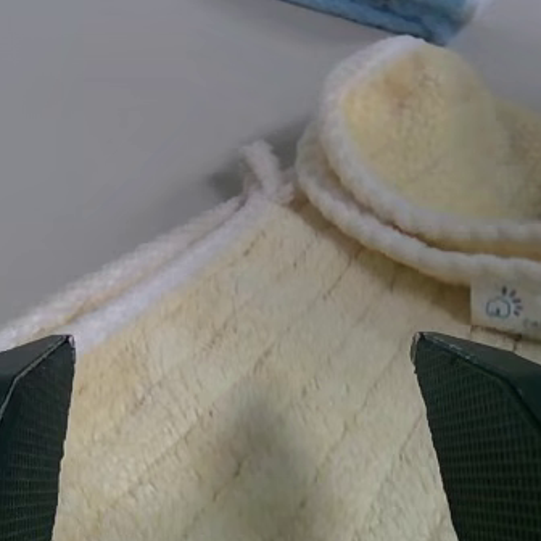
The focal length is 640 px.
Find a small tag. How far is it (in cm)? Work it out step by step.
Position in the image: (514, 308)
Edges: (517, 335), (525, 285)
Size in pixels = sqrt((525 - 517)^2 + (335 - 285)^2) = 51 px
True size: about 1.4 cm
Distance = focal length * true size / size in pixels = 640 * 1.4 / 51 = 17.6 cm
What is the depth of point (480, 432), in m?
0.083
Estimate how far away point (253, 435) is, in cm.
13.2
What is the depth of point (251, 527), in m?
0.117
